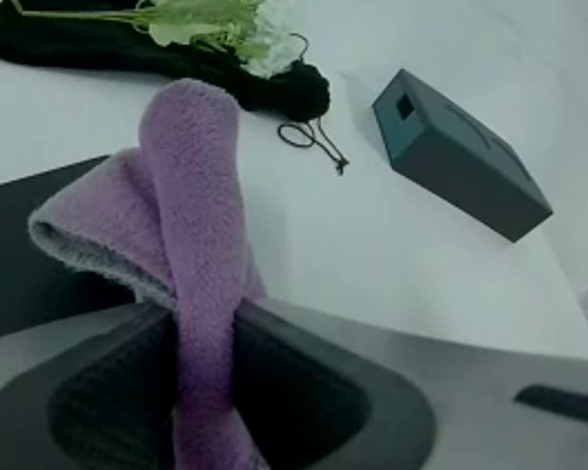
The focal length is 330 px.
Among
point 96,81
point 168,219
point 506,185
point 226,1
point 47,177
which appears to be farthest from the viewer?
point 506,185

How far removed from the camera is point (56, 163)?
163mm

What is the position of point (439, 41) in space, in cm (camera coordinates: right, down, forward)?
(23.8, -27.7, 46.1)

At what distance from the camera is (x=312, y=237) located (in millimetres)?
259

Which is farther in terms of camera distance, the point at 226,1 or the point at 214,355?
the point at 226,1

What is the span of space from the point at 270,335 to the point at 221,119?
2.52 inches

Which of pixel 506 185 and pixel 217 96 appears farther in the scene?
pixel 506 185

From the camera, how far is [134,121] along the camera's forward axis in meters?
0.215

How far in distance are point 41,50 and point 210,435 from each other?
0.874 feet

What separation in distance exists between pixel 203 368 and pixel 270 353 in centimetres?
2.7

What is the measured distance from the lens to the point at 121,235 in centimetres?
9.6

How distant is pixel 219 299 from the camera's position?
0.318ft

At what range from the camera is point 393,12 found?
1.365 ft

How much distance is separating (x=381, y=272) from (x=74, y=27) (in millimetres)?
335

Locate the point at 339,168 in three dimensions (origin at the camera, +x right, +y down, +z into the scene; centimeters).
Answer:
(4.5, -6.3, 33.0)

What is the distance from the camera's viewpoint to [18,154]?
0.150 metres

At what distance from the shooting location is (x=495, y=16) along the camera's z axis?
44.0cm

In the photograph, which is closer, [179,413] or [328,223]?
[179,413]

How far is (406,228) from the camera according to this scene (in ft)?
1.116

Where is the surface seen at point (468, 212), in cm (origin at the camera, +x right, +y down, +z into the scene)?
(22.8, -2.1, 44.4)

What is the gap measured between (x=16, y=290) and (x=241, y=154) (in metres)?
0.191

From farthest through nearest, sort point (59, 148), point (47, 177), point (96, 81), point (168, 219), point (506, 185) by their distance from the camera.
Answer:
point (506, 185) → point (96, 81) → point (59, 148) → point (47, 177) → point (168, 219)
